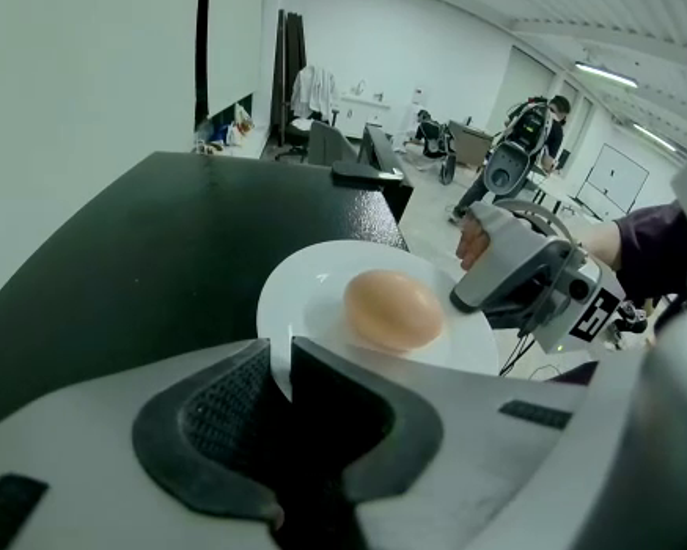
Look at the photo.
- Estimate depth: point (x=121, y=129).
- 0.487 meters
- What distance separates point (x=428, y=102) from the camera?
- 3.397 meters
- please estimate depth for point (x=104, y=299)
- 0.117 meters
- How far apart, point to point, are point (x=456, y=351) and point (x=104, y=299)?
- 0.253 meters
